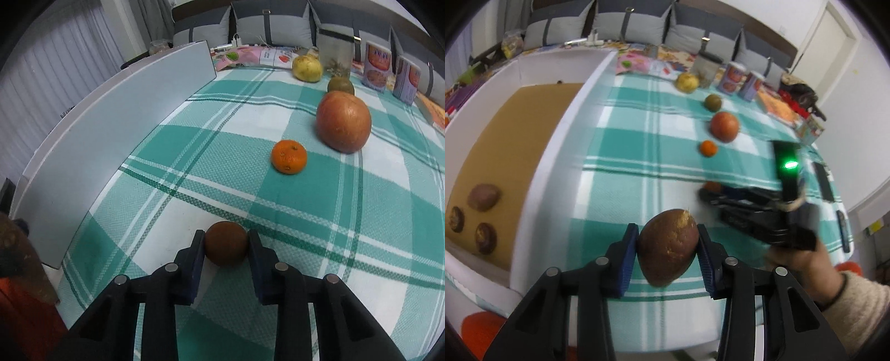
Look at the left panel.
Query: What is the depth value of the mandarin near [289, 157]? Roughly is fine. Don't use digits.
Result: fourteen centimetres
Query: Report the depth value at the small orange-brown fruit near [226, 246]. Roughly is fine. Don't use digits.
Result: ten centimetres
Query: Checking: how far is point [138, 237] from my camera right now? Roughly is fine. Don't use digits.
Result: fifteen centimetres
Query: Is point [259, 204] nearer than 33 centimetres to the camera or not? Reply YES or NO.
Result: YES
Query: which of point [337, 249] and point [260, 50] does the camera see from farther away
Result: point [260, 50]
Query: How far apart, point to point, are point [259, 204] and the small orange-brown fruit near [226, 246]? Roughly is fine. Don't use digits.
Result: five centimetres
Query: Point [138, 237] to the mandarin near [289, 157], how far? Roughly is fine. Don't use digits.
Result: sixteen centimetres
